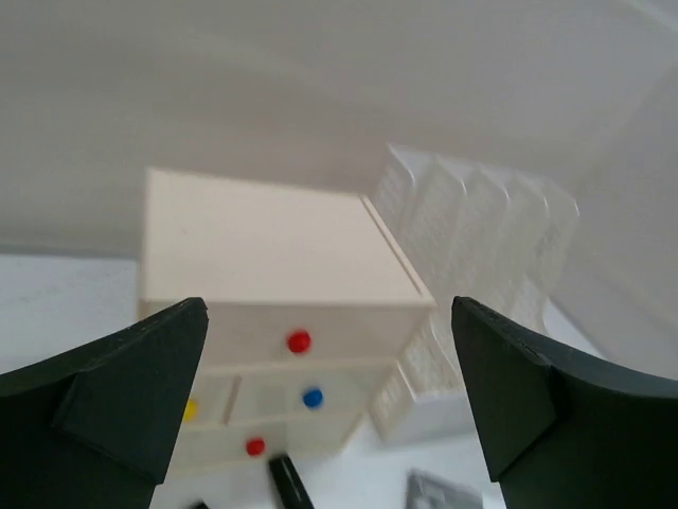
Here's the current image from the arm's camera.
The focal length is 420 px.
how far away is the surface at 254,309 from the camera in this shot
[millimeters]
roughly 287 millimeters
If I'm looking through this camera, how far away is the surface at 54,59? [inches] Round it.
roughly 18 inches
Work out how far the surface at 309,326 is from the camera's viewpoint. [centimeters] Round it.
roughly 32 centimeters
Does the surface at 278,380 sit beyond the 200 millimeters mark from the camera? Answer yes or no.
yes
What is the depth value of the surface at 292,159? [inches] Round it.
roughly 25 inches
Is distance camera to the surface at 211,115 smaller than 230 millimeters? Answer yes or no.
no
